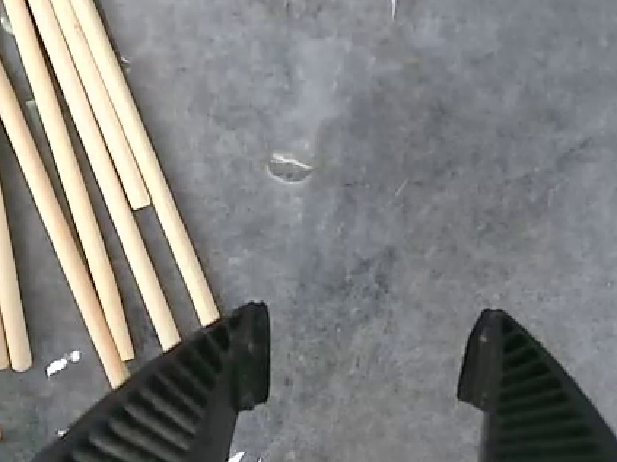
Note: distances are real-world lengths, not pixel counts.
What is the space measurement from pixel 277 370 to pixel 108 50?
0.105m

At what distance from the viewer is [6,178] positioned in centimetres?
19.3

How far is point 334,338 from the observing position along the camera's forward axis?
0.195 meters

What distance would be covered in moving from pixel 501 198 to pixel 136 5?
0.119 meters

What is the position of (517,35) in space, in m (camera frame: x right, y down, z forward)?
(0.060, -0.056, 0.188)

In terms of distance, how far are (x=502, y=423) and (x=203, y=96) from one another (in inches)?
5.09

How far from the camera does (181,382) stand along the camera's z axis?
107 mm

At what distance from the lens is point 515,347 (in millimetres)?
116

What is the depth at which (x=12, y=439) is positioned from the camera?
198 mm

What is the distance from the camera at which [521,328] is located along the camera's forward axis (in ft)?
0.399

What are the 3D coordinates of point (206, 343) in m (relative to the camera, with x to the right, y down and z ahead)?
(-0.018, 0.020, 0.118)

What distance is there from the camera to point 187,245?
0.629 ft

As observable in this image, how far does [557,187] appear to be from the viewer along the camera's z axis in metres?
0.191

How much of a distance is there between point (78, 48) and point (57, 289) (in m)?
0.069

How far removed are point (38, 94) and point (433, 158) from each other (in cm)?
11.4

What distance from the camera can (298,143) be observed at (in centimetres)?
19.1

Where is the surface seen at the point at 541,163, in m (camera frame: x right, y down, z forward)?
(0.068, -0.020, 0.191)

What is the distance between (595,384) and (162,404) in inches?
5.68
